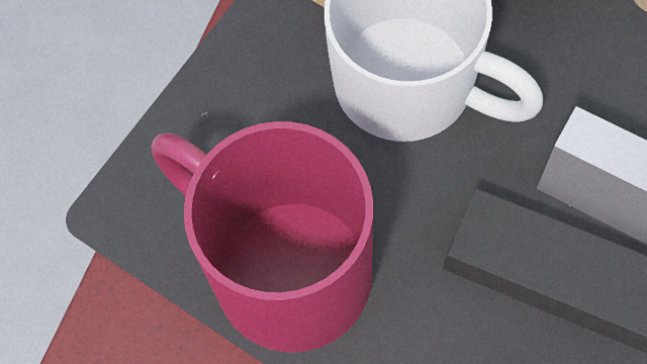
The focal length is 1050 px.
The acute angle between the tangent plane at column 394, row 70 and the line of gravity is 90°.
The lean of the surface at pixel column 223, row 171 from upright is 0°.
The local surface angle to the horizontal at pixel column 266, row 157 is 90°.
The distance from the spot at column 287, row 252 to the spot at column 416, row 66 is 118 mm.
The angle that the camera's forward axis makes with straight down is 21°.
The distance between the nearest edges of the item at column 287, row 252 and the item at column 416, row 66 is 42 mm.
